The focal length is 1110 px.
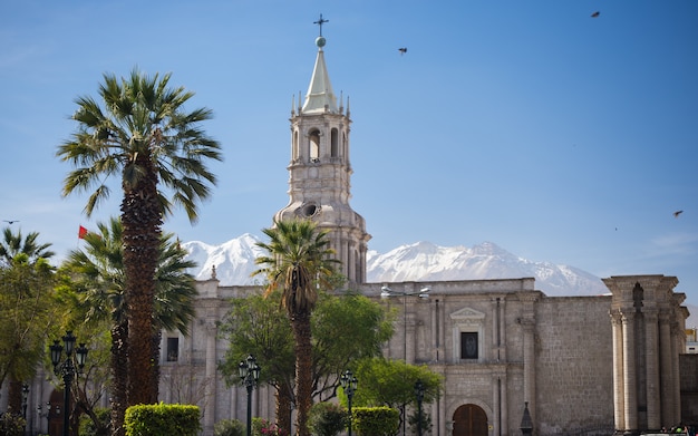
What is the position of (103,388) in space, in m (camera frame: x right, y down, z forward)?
(-10.46, 7.26, 47.19)

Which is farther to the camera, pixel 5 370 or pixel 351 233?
pixel 351 233

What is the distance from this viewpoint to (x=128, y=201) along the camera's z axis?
28.4 meters

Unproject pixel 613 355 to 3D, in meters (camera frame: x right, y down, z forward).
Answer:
(12.11, 6.27, 50.72)

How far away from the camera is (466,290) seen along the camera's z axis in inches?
2272

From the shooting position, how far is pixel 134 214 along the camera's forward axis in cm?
2830

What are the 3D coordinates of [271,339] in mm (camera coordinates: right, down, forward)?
(-3311, 5193, 47375)

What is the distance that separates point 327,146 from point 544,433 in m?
19.0

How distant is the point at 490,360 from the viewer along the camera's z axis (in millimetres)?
56531

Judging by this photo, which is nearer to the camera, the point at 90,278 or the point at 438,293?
the point at 90,278

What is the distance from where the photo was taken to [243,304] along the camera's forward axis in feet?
160

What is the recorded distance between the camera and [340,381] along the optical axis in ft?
146

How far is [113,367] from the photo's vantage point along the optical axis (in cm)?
3250

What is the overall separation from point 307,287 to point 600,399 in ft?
70.4

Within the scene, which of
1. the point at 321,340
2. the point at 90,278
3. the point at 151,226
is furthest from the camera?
the point at 321,340

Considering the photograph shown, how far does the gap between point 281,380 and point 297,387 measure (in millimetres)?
6420

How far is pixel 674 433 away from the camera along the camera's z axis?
143 feet

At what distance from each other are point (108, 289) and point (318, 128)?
27.5 m

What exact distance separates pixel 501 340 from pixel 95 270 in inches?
1039

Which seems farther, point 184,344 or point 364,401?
point 184,344

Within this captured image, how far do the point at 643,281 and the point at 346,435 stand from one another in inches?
660

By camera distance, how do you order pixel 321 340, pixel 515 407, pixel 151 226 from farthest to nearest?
pixel 515 407, pixel 321 340, pixel 151 226

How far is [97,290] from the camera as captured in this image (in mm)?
35188
